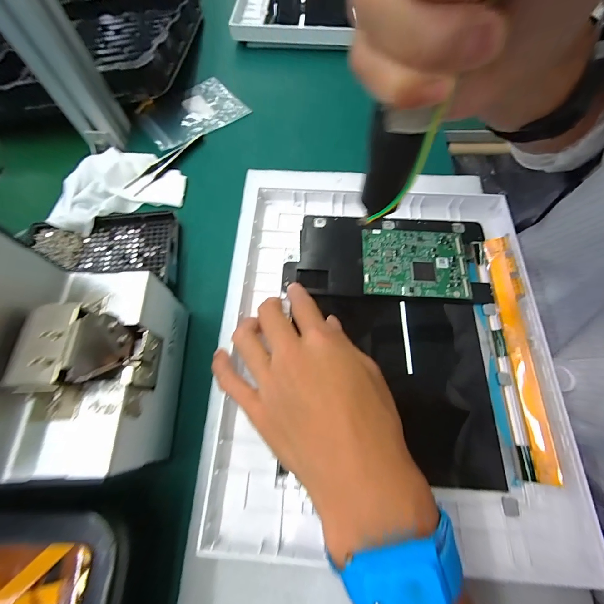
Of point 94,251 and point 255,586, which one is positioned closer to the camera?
point 255,586

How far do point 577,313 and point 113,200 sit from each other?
0.449 metres

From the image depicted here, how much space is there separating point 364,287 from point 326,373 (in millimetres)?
114

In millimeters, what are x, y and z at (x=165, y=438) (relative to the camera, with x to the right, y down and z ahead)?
(-101, 101, 208)

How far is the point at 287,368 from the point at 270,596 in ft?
0.554

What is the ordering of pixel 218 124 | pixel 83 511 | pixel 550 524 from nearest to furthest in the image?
pixel 83 511 → pixel 550 524 → pixel 218 124

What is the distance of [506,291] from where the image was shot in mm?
246

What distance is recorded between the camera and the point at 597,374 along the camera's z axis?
19.3cm

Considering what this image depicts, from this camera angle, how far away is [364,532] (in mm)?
124

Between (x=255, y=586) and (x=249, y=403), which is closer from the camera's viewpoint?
(x=249, y=403)

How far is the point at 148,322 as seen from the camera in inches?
7.54

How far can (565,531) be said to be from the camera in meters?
0.185

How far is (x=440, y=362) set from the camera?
0.467 meters

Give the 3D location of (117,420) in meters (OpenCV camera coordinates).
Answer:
(-0.102, 0.065, 0.155)

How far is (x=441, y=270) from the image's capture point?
10.11 inches

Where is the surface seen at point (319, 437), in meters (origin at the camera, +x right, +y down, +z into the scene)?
(0.009, 0.070, 0.146)

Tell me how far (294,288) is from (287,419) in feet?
0.381

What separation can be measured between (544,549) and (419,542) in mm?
142

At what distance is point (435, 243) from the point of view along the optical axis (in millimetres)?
268

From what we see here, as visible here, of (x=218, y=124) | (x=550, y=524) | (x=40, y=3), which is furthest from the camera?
(x=218, y=124)

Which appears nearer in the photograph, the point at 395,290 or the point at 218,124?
the point at 395,290

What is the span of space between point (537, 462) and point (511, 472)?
0.019 m

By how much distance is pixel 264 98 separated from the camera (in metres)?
0.392
